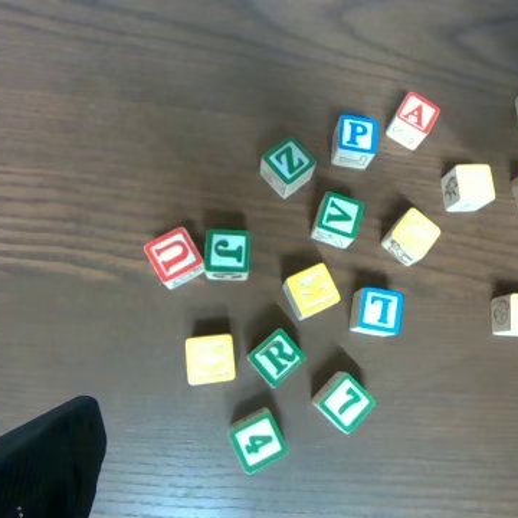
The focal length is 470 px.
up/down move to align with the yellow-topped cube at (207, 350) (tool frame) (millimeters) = down by 118
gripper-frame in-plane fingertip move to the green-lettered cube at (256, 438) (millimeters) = left by 46 / down by 165
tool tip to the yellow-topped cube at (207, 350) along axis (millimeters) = 180
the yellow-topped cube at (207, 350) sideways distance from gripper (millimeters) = left by 79
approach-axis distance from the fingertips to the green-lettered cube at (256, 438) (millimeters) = 150
